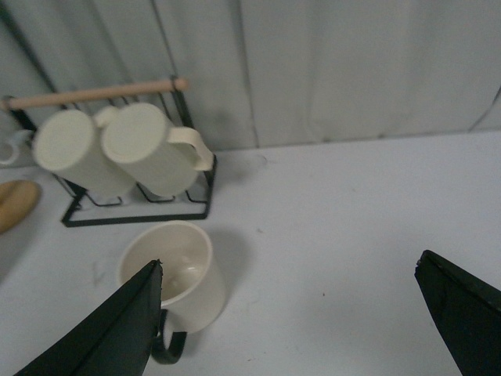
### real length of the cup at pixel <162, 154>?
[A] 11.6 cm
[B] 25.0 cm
[A] 11.6 cm

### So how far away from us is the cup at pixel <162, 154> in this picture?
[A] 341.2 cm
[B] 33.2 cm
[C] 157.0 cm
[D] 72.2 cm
[B] 33.2 cm

